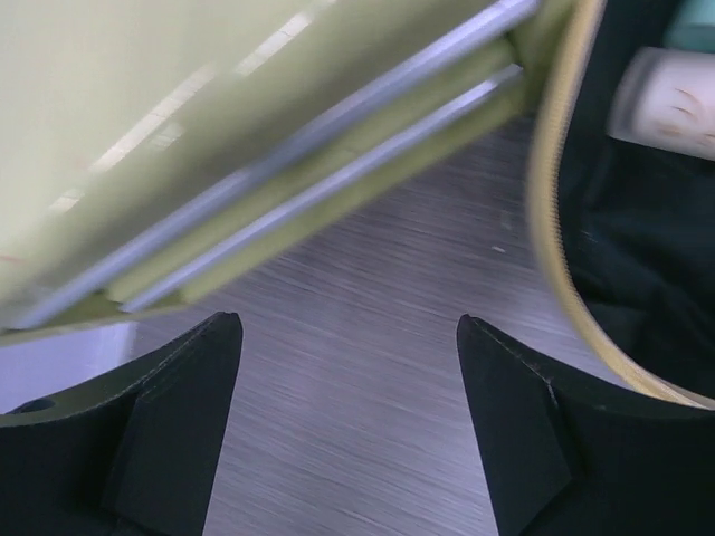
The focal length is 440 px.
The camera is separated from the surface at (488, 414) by 0.117 m.
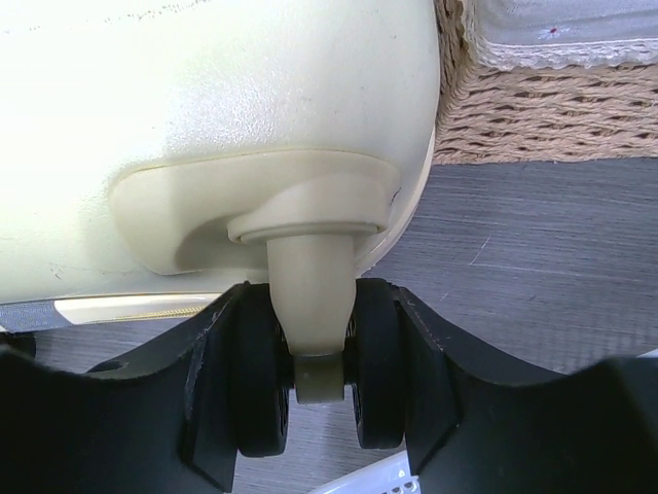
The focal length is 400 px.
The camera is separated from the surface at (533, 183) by 0.301 m.
